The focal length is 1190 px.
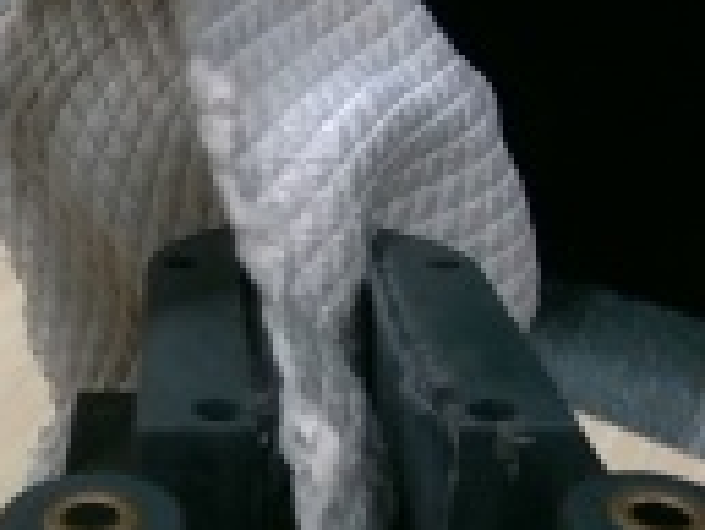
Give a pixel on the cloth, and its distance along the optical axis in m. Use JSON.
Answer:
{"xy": [281, 106], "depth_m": 0.113}

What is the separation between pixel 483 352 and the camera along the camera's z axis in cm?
8.9

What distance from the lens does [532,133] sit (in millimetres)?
1213

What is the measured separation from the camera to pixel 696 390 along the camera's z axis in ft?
4.707

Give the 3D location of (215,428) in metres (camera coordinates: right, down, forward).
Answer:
(-0.009, 0.011, 0.078)

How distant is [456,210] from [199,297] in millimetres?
48

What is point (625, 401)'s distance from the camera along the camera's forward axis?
4.666 feet

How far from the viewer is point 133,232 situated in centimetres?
12.6

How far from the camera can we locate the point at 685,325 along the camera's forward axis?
1.525 metres

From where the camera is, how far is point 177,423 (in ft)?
0.258

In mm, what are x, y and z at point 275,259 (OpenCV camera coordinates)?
(-7, 0, 98)

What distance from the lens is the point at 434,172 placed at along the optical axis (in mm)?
132

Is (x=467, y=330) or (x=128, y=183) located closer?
(x=467, y=330)

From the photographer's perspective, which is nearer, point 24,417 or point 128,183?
point 128,183

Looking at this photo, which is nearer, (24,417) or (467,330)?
(467,330)

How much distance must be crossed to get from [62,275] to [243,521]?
0.063 metres
